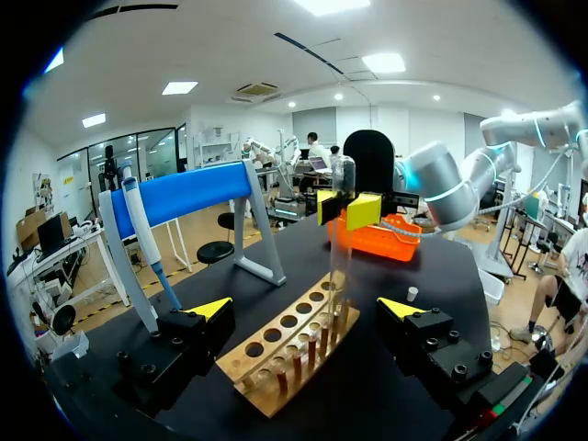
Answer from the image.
- what depth is the spot at (200, 225) at
Round it.
- The depth is 299 centimeters.
- what depth is the spot at (212, 222) at
Round it.
- The depth is 308 centimeters.
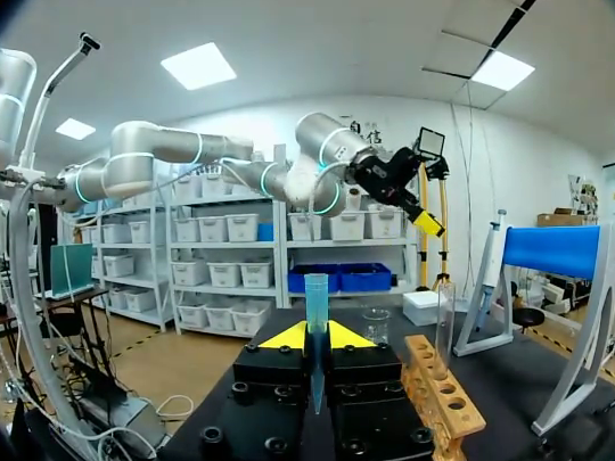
- what depth is the spot at (133, 290) at
Round it.
- The depth is 240 centimeters.
- what depth is the spot at (385, 332) at
Round it.
- The depth is 48 centimeters.
